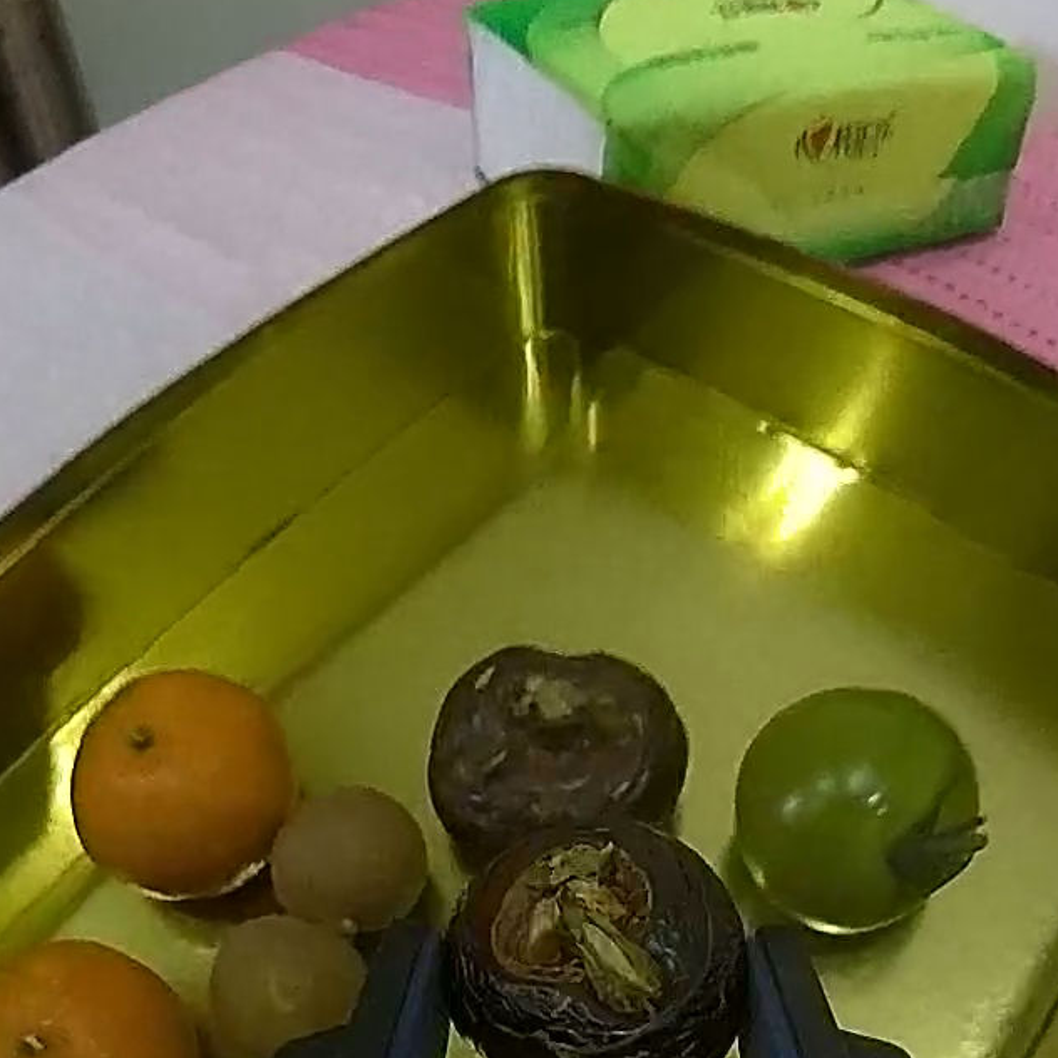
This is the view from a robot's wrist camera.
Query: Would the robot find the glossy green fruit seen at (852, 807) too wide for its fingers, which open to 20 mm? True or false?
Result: True.
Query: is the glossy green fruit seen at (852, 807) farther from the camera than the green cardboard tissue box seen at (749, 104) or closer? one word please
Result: Closer.
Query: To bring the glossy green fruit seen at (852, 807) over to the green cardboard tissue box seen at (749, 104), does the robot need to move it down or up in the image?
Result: Up.
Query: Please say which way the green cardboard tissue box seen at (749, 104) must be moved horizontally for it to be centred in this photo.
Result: Left.
